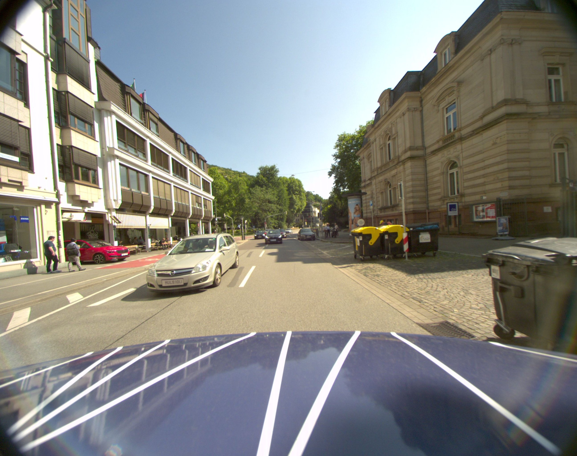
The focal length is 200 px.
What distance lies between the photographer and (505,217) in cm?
1107

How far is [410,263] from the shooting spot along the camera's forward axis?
822 cm

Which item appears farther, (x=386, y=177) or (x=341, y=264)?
(x=386, y=177)

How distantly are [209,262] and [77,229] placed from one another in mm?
16641

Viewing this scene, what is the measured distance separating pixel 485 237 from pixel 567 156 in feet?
20.6

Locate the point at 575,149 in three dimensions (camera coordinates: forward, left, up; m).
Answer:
(11.31, -15.97, 4.52)

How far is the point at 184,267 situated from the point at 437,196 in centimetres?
1857

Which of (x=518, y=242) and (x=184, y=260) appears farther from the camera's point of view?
(x=518, y=242)

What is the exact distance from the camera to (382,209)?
71.1 feet

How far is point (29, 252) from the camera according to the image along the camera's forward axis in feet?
35.6

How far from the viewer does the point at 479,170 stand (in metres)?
12.8

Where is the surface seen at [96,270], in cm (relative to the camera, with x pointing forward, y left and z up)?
(1083, 1031, -215)

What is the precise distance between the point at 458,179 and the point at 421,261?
39.3ft

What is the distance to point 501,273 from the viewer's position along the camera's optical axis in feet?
7.88

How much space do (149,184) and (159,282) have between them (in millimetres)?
18297

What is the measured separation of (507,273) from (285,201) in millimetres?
77186

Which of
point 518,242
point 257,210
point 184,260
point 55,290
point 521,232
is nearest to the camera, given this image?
point 184,260

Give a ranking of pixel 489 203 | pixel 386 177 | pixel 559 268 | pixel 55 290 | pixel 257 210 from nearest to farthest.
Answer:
pixel 559 268 → pixel 55 290 → pixel 489 203 → pixel 386 177 → pixel 257 210

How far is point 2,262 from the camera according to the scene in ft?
30.2

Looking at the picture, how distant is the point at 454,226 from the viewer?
14772 millimetres

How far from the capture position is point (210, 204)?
36.5m

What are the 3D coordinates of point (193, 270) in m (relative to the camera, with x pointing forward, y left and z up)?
(5.02, 2.38, -1.00)

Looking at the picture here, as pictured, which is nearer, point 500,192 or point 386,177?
point 500,192
